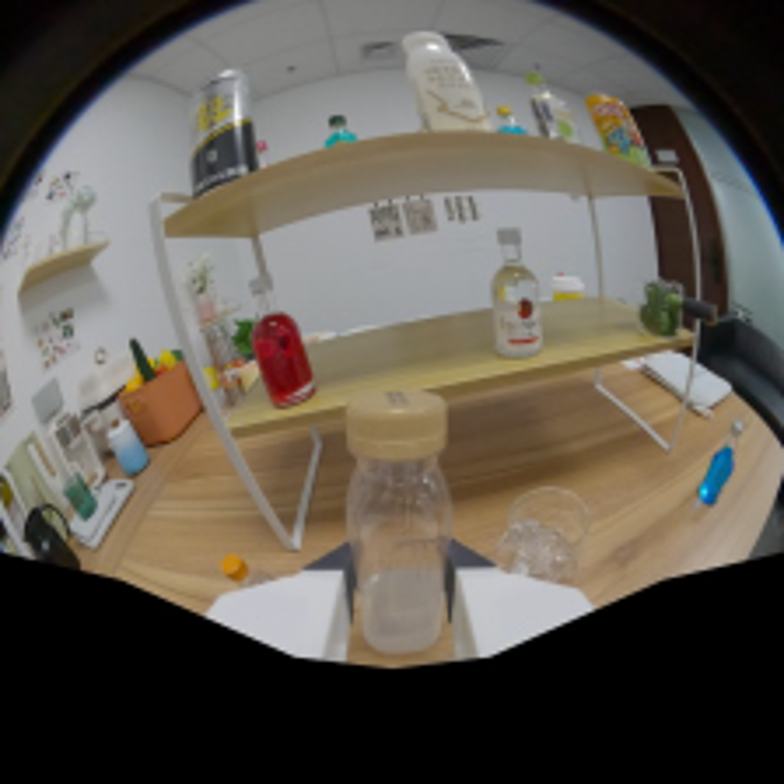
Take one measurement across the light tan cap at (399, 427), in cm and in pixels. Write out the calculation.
Physical span ≈ 3.0 cm
Endpoints: (348, 427), (446, 427)
Apparent span = 446 - 348 = 98 px
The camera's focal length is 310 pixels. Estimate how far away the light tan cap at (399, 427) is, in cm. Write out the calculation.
Depth = focal length × physical span / apparent span = 310 × 3.0 / 98 = 9.5 cm
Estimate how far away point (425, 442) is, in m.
0.090
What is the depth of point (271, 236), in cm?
171.2
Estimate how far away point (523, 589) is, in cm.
7.2
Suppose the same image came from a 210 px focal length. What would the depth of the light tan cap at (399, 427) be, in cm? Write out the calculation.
Depth = focal length × physical span / apparent span = 210 × 3.0 / 98 = 6.4 cm
